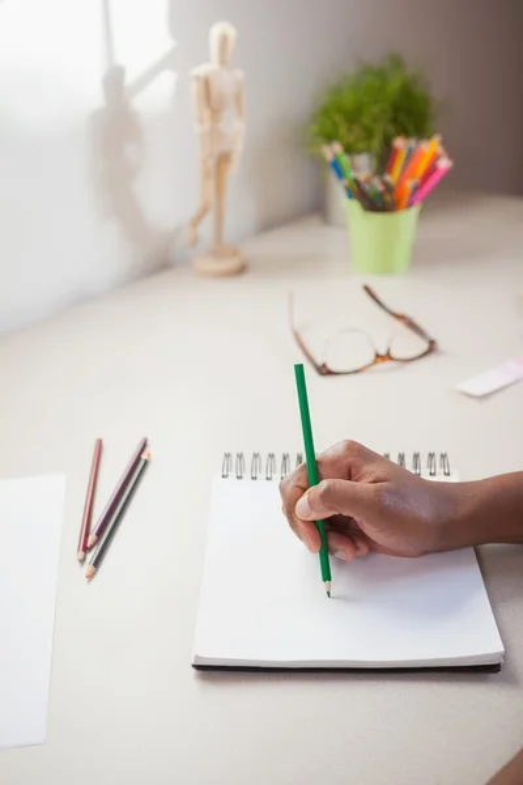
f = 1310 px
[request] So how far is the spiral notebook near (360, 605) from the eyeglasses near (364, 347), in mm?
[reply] The eyeglasses near (364, 347) lies at a distance from the spiral notebook near (360, 605) of about 368 mm.
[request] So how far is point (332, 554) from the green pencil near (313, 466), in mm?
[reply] The green pencil near (313, 466) lies at a distance from point (332, 554) of about 58 mm.
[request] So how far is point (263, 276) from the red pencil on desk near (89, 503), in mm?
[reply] The red pencil on desk near (89, 503) lies at a distance from point (263, 276) of about 478 mm.
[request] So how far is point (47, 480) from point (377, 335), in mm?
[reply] Point (377, 335) lies at a distance from point (47, 480) of about 358 mm.
